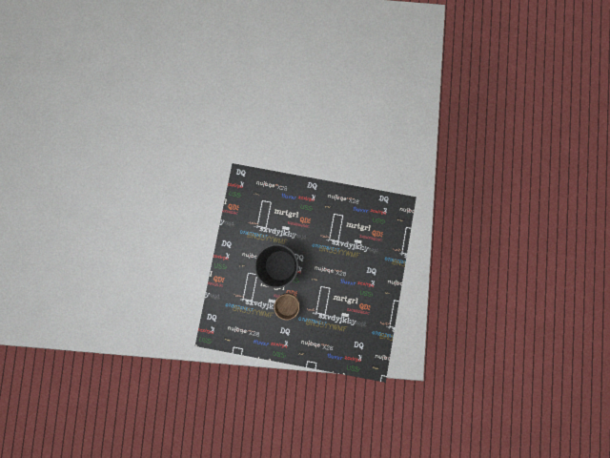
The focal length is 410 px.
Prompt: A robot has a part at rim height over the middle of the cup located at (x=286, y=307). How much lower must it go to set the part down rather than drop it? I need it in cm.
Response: 5.0 centimetres.

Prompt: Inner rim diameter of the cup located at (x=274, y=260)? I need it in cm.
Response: 8.3 centimetres.

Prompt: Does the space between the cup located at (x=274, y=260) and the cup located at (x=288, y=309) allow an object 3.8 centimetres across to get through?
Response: No.

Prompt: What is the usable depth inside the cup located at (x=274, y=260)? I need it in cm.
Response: 13.5 centimetres.

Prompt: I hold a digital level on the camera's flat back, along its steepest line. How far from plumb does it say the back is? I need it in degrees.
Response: 85 deg.

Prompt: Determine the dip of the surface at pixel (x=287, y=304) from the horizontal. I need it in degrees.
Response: 0 deg.

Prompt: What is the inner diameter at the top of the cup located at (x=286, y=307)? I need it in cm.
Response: 5.2 centimetres.

